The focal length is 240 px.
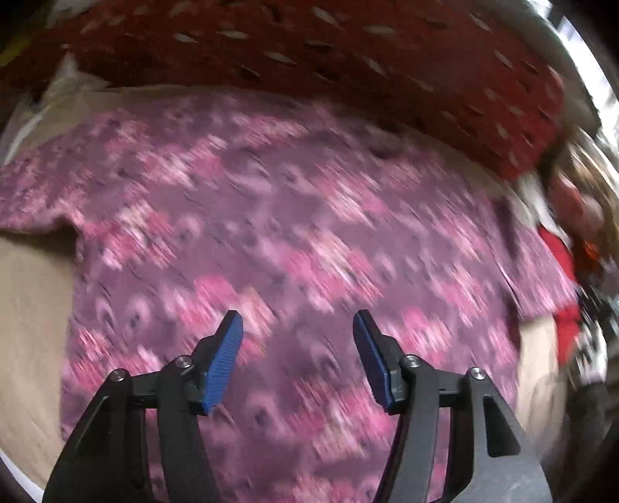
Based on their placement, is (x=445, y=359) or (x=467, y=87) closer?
(x=445, y=359)

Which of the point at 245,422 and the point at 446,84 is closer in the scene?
the point at 245,422

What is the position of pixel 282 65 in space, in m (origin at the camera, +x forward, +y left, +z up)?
(0.240, 0.025, 0.246)

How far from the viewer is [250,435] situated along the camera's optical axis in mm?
102

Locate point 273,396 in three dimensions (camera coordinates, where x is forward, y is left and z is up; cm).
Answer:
(11.5, 1.6, -8.0)

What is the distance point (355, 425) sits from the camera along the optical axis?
0.381ft

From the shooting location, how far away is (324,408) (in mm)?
118

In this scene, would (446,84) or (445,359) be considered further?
(446,84)

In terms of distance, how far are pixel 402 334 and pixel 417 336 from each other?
15mm

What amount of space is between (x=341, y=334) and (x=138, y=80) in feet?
1.459

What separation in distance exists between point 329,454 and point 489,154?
1.537 feet

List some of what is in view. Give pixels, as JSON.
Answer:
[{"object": "tan blanket", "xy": [31, 329]}]

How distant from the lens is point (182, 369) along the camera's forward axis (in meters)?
0.068

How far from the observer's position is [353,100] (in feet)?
0.917

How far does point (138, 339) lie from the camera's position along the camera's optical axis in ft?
0.361

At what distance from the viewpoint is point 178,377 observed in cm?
6.4

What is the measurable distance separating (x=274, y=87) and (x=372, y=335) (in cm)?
33.0

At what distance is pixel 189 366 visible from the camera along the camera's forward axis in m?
0.070
